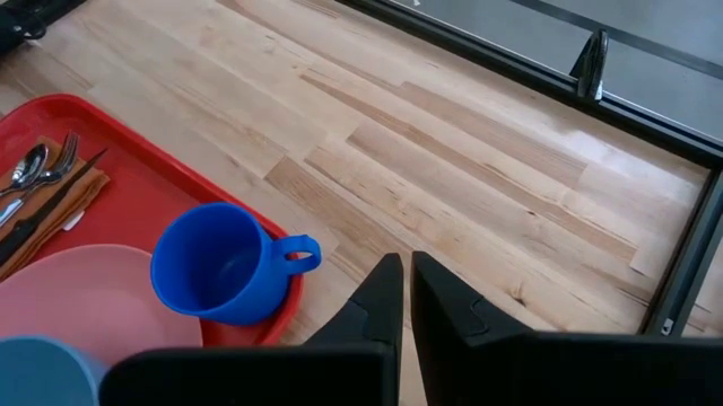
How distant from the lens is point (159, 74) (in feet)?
1.596

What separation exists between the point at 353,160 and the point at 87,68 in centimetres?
41.5

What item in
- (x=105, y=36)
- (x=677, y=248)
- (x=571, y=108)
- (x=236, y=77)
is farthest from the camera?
(x=105, y=36)

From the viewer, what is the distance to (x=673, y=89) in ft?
4.691

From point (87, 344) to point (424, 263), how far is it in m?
0.378

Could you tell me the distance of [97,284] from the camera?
1.141ft

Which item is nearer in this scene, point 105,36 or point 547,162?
point 547,162

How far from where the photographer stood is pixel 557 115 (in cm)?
40.7

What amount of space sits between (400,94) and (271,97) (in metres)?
0.159

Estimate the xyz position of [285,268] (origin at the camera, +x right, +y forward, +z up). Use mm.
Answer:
(-73, 318, -57)

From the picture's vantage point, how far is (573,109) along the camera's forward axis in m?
0.408

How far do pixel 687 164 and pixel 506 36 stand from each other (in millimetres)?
1471

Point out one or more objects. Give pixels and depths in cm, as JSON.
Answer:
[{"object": "cup", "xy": [220, 268], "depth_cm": 34.4}]

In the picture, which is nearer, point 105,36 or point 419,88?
point 419,88

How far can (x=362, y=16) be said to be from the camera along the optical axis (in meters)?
0.503

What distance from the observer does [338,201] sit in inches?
15.04

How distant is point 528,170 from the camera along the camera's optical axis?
380mm

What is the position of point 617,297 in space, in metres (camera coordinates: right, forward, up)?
(0.219, 0.320, -0.083)
